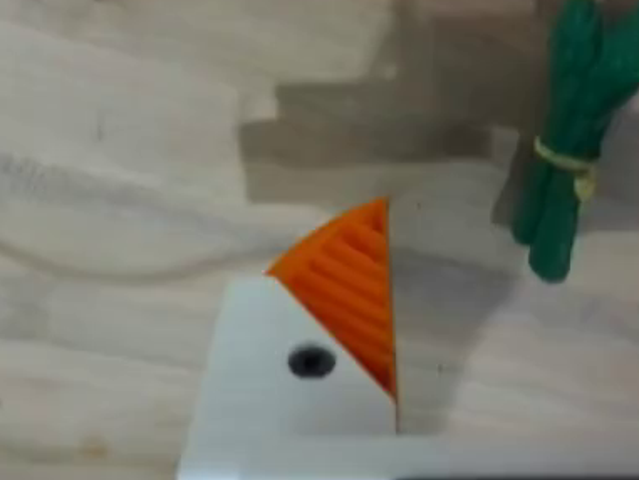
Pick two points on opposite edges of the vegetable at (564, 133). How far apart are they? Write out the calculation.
True size ≈ 9.0 cm
Opposite edges: (521, 244), (613, 13)
Apparent size = √((613 - 521)² + (244 - 13)²) = 249 px
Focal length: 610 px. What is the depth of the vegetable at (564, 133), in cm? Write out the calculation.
Depth = focal length × true size / apparent size = 610 × 9.0 / 249 = 22.0 cm
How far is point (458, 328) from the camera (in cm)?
27.4
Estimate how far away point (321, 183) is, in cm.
23.3
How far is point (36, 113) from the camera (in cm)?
20.9
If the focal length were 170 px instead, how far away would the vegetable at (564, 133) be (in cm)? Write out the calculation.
Depth = focal length × true size / apparent size = 170 × 9.0 / 249 = 6.1 cm
